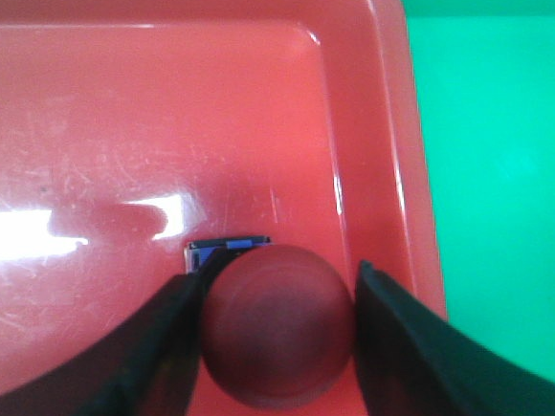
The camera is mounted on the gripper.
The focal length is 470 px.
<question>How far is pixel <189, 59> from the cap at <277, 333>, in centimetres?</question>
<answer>11.8 cm.</answer>
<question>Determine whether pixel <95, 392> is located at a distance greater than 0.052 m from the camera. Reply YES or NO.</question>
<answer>YES.</answer>
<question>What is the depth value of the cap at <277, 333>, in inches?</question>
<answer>4.2 in.</answer>
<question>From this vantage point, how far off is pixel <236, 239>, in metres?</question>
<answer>0.175 m.</answer>
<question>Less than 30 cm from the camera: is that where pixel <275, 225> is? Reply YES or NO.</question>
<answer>YES.</answer>
